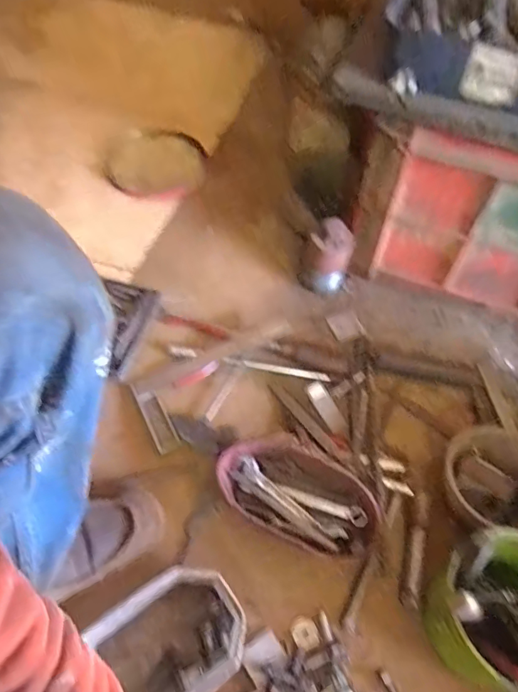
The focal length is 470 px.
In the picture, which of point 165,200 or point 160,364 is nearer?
point 160,364

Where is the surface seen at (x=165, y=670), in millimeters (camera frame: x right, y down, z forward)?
(-105, 367, 494)

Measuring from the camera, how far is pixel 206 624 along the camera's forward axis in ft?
1.698

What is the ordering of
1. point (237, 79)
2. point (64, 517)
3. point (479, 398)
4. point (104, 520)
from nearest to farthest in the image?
point (64, 517) < point (104, 520) < point (479, 398) < point (237, 79)

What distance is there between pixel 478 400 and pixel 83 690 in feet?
2.033

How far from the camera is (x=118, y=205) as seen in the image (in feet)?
2.823

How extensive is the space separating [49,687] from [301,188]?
843 mm

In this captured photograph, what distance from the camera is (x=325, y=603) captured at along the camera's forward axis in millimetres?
531

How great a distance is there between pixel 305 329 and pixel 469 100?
1.190 ft

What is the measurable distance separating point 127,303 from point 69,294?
485mm

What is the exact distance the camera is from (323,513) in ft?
1.869

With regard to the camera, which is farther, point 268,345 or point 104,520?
point 268,345

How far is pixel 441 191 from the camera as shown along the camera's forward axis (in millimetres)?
653

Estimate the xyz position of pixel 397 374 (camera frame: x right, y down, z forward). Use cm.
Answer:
(21.8, 4.7, 71.1)

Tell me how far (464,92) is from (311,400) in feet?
1.369

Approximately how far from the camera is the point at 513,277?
71.0 cm

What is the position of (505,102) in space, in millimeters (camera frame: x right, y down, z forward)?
(279, -270, 542)

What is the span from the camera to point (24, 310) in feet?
0.829

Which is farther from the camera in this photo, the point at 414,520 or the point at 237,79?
the point at 237,79

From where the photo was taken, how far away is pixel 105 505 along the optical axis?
526 millimetres

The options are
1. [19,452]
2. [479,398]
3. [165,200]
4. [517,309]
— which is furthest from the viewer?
[165,200]

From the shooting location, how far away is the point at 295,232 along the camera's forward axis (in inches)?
32.64

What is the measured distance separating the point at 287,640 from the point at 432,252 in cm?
59.5
